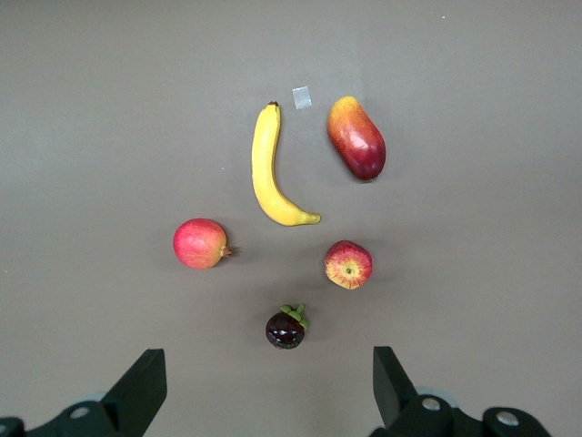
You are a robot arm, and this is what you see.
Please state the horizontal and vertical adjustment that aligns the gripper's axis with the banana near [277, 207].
1.4 centimeters to the left; 5.3 centimeters up

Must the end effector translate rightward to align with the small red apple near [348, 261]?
yes

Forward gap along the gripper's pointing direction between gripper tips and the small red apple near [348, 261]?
34.2 centimeters

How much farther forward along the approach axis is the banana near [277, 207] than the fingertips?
37.2 centimeters

